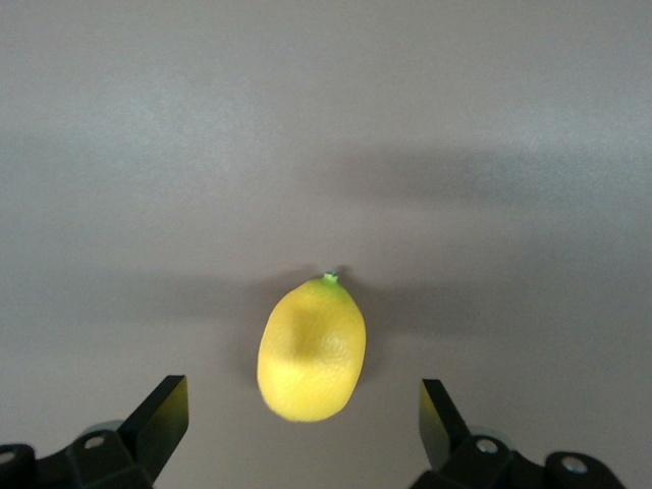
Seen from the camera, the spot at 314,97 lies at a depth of 237 millimetres.
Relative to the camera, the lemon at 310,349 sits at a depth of 212 millimetres.
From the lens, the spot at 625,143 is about 243 millimetres away.
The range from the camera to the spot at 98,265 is 260 millimetres.
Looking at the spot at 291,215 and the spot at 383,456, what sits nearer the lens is the spot at 291,215.
